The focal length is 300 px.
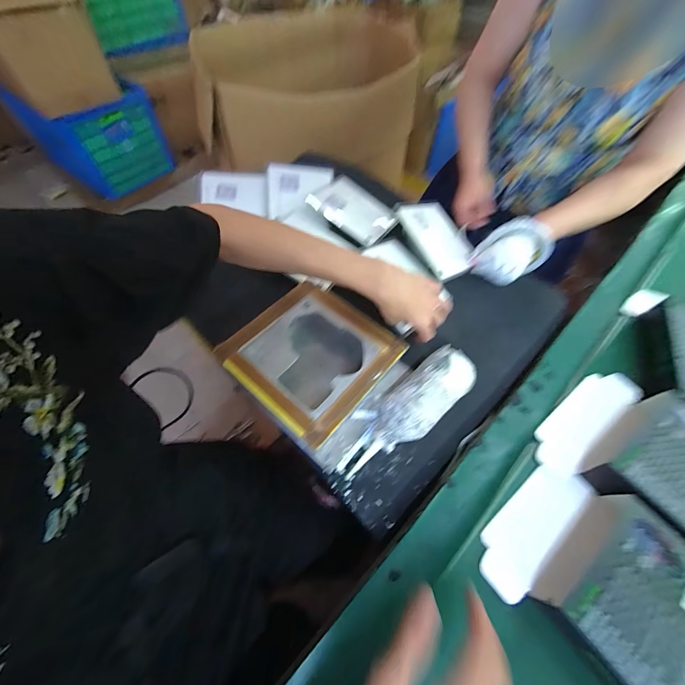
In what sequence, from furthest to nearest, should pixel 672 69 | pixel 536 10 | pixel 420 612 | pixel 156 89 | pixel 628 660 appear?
pixel 156 89 → pixel 536 10 → pixel 672 69 → pixel 628 660 → pixel 420 612

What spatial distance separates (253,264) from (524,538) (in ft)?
1.560

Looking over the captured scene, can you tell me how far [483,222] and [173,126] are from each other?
81.73 inches

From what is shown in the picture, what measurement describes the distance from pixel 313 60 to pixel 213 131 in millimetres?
525

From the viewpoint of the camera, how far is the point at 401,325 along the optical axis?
49.7cm

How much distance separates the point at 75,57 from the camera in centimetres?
117.1

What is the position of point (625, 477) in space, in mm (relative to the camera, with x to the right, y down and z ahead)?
(333, 159, 351)

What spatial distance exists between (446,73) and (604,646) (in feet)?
7.648

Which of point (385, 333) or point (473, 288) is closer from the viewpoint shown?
point (385, 333)

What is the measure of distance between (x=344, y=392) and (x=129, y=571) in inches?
12.97

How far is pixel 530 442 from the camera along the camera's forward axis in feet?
1.366

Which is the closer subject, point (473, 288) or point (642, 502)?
point (642, 502)

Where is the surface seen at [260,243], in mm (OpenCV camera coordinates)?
(-100, -122, 367)

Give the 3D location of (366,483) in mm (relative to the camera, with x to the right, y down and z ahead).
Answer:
(32, 191, 406)

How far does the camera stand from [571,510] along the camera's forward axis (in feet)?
1.236

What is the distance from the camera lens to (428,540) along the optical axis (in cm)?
35.8

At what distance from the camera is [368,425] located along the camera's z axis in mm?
446

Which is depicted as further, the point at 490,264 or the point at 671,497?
the point at 490,264

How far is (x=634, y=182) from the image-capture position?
49.6 cm

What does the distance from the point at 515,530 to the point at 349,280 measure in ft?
1.225

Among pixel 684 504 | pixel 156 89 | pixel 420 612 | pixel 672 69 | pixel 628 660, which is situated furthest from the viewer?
pixel 156 89

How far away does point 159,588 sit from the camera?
1.215 ft

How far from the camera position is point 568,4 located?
454mm
